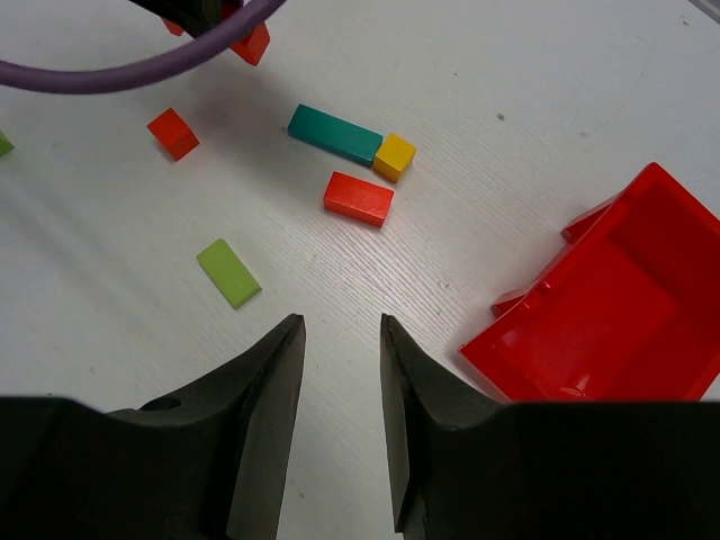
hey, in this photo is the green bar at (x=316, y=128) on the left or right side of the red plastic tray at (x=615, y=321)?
left
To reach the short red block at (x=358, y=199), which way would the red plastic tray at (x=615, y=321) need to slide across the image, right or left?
left
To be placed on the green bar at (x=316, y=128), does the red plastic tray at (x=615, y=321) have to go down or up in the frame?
up
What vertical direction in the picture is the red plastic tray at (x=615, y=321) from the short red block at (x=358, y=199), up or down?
down
